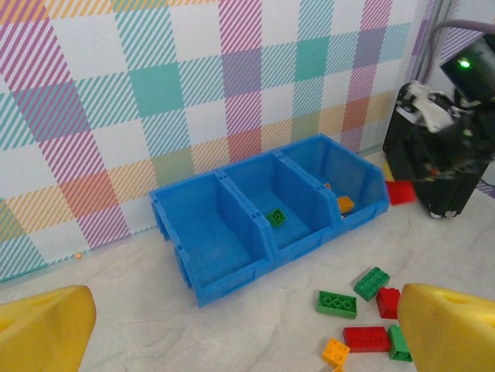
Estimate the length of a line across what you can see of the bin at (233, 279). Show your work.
Real size ≈ 24.6 cm
Opposite edges: (251, 158), (297, 258)
Apparent size = √((297 - 251)² + (258 - 158)²) = 110 px
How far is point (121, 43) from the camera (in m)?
0.489
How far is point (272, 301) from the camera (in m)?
0.542
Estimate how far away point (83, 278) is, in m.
0.593
